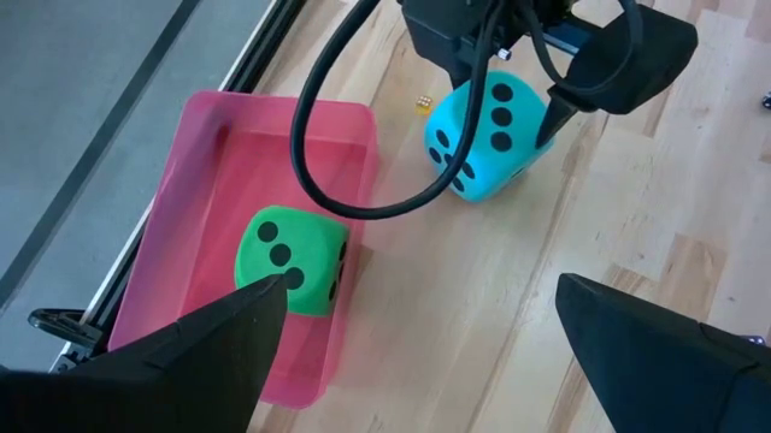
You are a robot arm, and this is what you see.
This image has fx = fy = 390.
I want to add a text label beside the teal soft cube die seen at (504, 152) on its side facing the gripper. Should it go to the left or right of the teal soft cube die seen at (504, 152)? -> left
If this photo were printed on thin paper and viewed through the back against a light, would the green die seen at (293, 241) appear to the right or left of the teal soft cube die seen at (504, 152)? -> right
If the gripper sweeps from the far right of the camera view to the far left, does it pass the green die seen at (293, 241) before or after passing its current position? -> after
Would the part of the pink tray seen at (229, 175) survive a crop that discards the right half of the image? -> yes
